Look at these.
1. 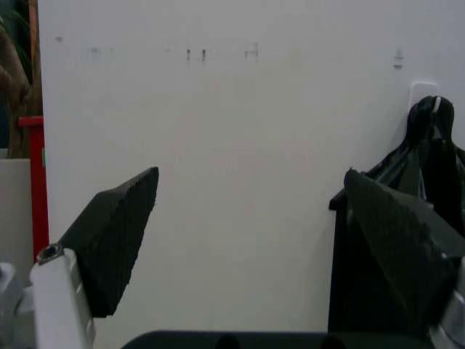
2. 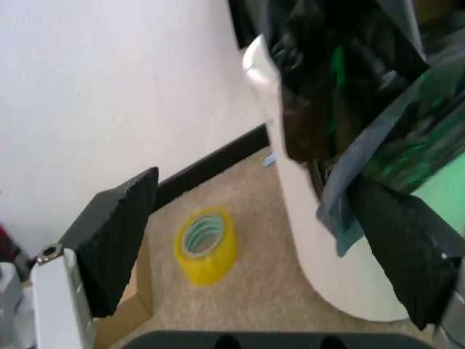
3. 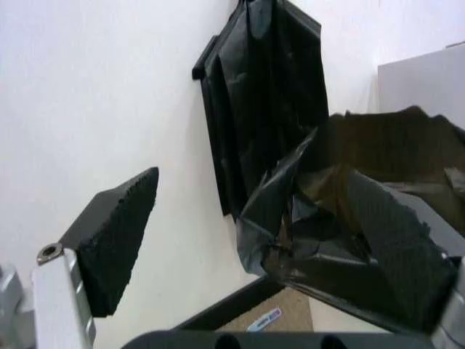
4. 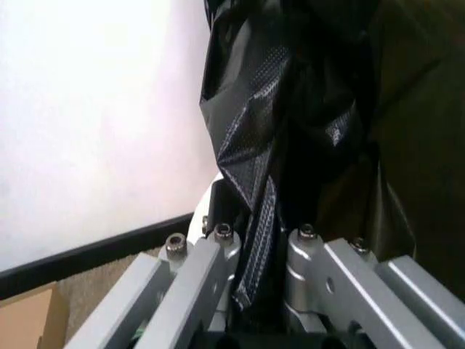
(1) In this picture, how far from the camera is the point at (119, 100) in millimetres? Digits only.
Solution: 368
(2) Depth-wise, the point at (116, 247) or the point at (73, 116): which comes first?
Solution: point at (73, 116)
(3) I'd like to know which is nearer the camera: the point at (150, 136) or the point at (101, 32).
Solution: point at (101, 32)
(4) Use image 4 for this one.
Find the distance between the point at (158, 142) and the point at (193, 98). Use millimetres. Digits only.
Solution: 86
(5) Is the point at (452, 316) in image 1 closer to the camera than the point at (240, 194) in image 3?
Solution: Yes.
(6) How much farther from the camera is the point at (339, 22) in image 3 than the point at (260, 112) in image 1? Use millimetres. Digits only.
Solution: 184
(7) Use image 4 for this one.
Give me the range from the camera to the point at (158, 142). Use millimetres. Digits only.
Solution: 418
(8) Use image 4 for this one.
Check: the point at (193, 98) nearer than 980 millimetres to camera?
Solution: Yes.
